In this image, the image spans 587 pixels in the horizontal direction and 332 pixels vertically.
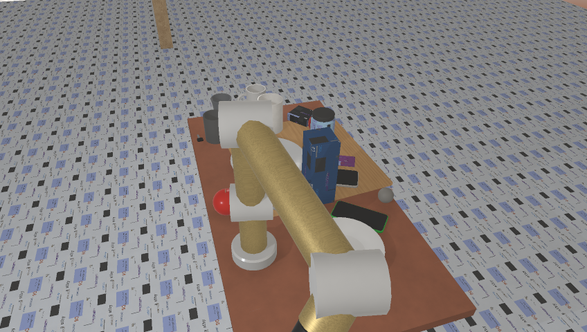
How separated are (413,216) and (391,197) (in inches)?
37.30

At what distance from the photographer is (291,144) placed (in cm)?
132.2

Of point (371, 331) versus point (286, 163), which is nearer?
point (286, 163)

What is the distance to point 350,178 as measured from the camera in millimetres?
1201

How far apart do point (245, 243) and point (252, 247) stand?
18 mm

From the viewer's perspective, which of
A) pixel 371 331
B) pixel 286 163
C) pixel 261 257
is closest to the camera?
pixel 286 163

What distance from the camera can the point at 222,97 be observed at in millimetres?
1462

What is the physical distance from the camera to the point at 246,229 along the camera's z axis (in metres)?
0.890

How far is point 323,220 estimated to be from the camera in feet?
1.789

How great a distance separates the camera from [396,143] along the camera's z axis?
2.486 m

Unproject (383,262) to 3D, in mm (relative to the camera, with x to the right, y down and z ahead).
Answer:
(109, 117, 497)

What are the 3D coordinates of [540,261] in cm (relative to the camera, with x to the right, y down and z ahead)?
(107.4, 41.4, 178.5)

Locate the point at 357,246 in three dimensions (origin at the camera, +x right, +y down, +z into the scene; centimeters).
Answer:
(15.6, 19.7, 100.1)

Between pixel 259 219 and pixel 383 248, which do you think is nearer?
pixel 259 219

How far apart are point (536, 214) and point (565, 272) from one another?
35.4 cm

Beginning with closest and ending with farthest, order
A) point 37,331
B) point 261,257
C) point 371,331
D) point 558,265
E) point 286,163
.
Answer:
point 286,163, point 371,331, point 261,257, point 37,331, point 558,265

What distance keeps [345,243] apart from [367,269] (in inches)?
1.97

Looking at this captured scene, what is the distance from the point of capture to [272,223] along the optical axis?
1.064m

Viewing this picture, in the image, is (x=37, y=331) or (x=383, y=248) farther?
(x=37, y=331)

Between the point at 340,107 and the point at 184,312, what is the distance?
5.749 feet

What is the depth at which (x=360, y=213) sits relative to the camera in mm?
1087

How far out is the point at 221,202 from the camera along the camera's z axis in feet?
3.415

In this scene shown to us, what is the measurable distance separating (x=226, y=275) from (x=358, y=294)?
513mm
